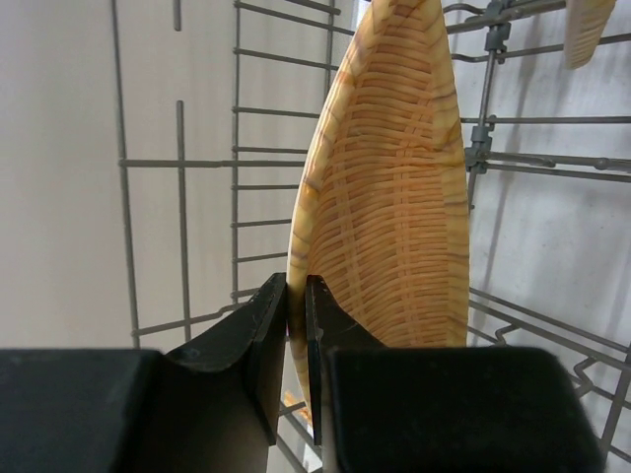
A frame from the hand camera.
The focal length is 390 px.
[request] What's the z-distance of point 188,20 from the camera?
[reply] Around 337 mm.
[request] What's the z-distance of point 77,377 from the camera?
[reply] Around 32 mm.
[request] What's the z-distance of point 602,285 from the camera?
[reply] Around 232 mm.
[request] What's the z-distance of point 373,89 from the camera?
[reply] Around 140 mm.
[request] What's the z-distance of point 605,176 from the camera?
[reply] Around 217 mm.
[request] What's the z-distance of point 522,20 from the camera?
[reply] Around 258 mm.
